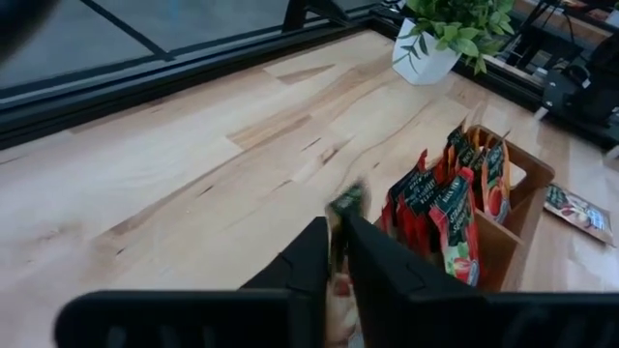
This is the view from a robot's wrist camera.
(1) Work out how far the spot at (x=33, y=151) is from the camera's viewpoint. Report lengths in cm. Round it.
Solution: In camera coordinates, the spot at (x=33, y=151) has a depth of 21 cm.
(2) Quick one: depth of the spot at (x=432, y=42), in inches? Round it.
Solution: Along the camera's viewing axis, the spot at (x=432, y=42) is 15 in out.
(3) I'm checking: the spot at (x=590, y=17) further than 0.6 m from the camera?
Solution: Yes
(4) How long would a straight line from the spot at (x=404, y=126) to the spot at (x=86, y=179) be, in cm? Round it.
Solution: The spot at (x=404, y=126) and the spot at (x=86, y=179) are 30 cm apart.
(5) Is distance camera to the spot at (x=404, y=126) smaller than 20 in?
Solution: Yes
